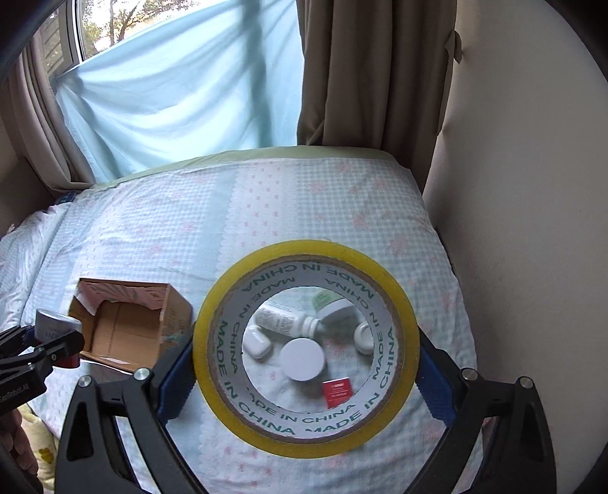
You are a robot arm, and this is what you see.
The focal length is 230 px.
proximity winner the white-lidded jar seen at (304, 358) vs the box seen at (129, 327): white-lidded jar
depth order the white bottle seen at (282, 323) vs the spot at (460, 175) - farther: spot at (460, 175)
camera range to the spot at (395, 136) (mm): 709
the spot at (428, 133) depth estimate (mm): 611
